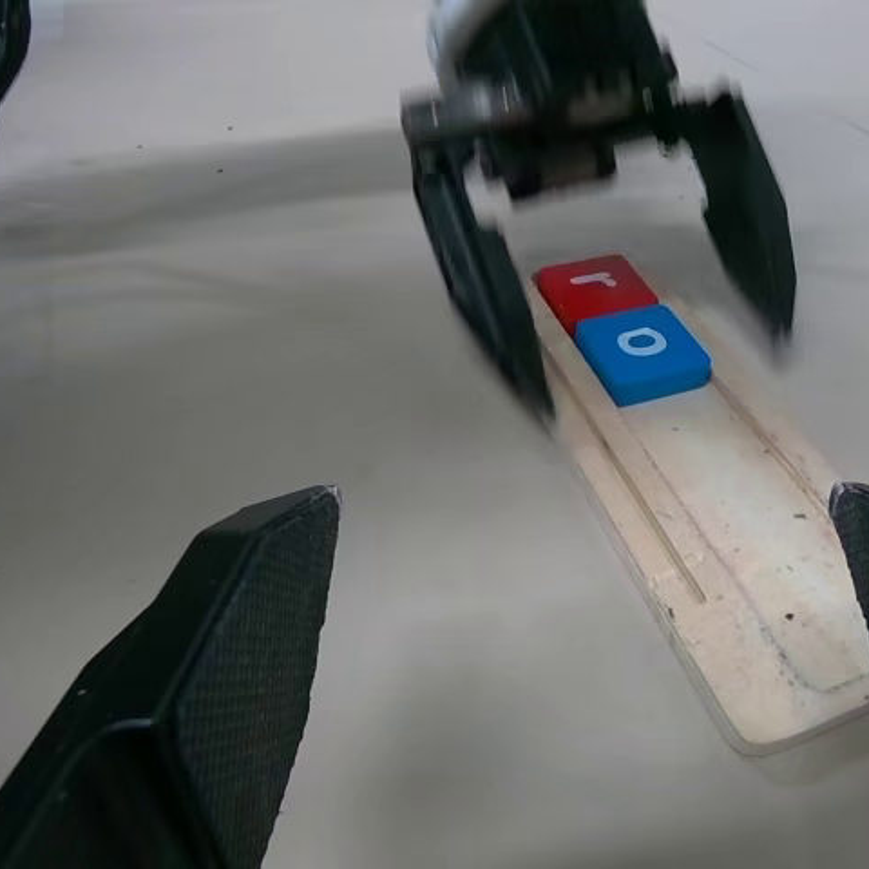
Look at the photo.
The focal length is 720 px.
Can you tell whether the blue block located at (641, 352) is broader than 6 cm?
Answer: No.
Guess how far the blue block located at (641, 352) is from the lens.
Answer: 20.2 cm.
